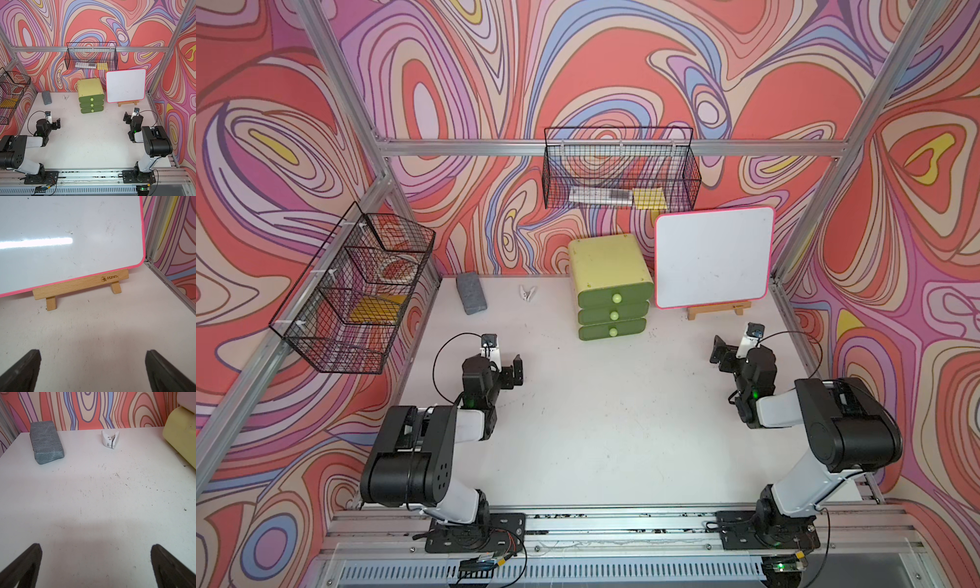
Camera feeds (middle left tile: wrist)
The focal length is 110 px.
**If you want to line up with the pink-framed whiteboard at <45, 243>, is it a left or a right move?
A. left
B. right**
A

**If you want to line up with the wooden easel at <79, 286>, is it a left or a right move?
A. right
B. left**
B

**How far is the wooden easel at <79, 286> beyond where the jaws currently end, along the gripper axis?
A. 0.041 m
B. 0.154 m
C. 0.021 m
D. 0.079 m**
B

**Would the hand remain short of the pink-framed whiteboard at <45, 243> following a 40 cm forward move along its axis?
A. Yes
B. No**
B

